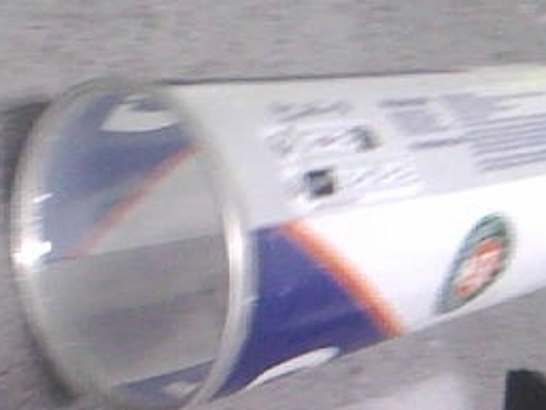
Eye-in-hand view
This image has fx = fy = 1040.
> Need the closer of point 468,385 and the tennis can at 351,232 to the camera.
the tennis can at 351,232
> From this vantage point, how far off is point 487,143?
8.9 inches
> What distance separates point 313,396 from the camera?
12.0 inches
> Point 35,11 and point 313,41: which of them is farther from the lens?
point 313,41
> What distance is point 28,190 from the camera at?
9.6 inches
> what depth is point 523,183 at
9.1 inches
